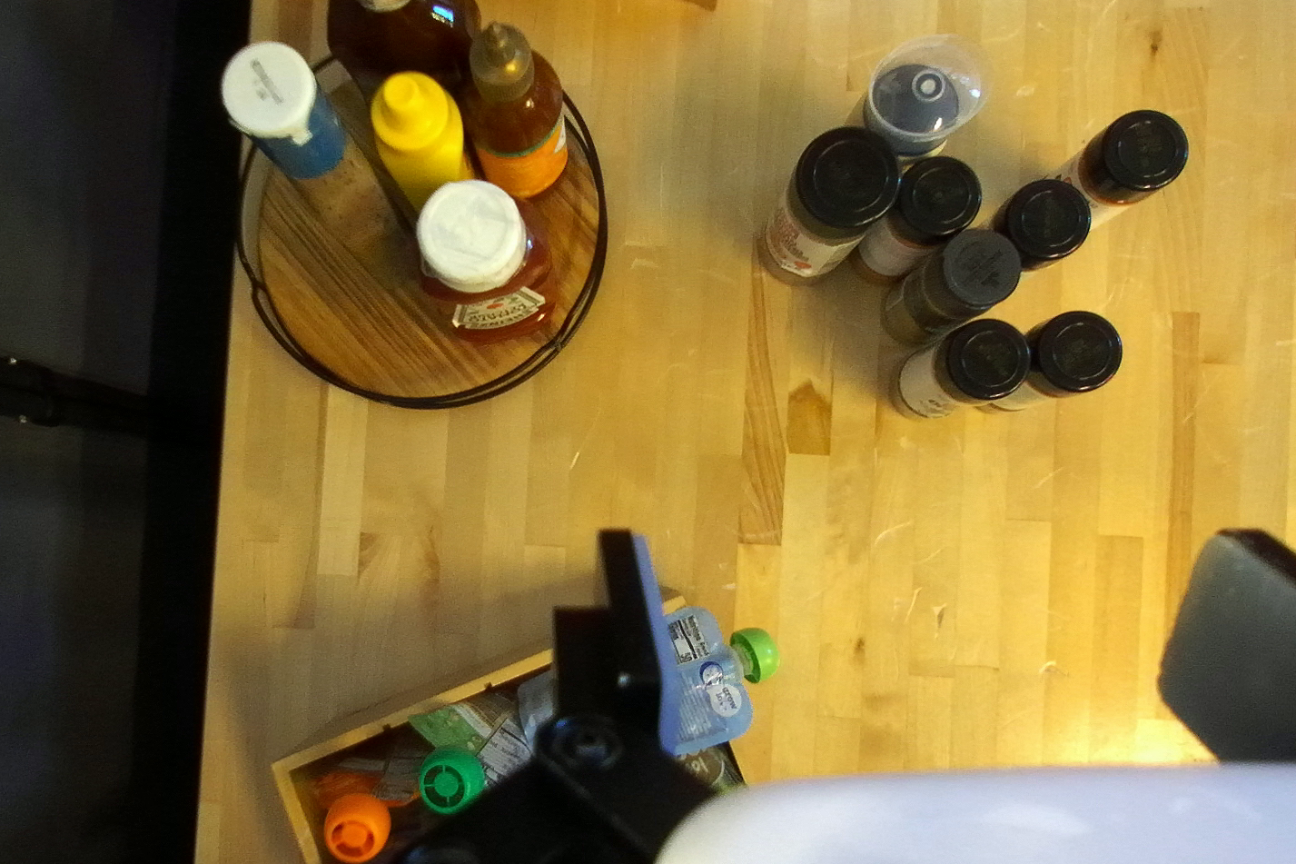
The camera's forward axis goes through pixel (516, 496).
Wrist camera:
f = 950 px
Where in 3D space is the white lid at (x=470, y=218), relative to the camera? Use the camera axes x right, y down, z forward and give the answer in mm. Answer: -23, -138, 472
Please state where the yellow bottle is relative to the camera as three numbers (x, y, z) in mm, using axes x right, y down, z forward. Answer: -51, -191, 482
